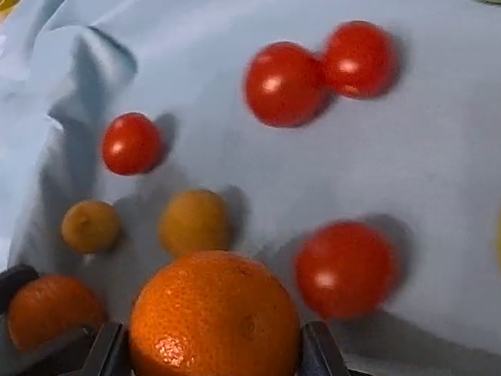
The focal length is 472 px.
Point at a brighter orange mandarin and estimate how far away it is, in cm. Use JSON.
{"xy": [215, 337], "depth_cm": 10.0}
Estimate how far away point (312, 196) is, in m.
0.16
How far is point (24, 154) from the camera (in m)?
0.28
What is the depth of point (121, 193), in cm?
22.7
